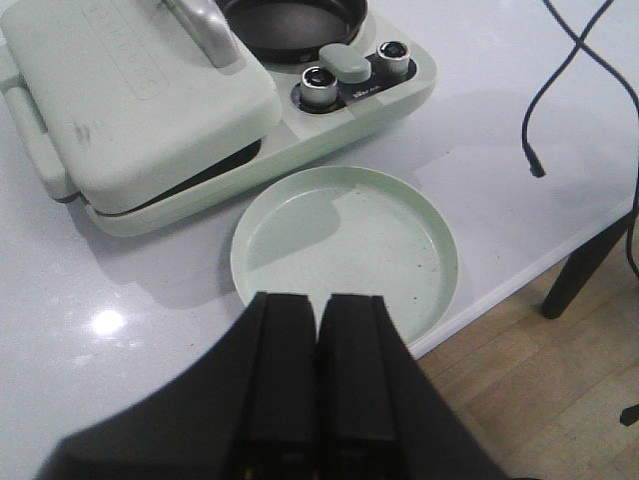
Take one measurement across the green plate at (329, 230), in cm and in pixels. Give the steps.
Actual size ≈ 18.4 cm
Edge pixels: (240, 220), (457, 272)
Size in the image = √((457 - 240)² + (272 - 220)²) = 223 px
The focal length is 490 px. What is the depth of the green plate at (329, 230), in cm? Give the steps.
Distance from the camera = focal length × actual size / size in the image = 490 × 18.4 / 223 = 40.4 cm
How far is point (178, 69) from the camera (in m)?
0.382
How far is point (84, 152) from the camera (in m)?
0.350
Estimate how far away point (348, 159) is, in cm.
48.7
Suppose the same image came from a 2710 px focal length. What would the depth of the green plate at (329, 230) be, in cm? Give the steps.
Distance from the camera = focal length × actual size / size in the image = 2710 × 18.4 / 223 = 223.6 cm
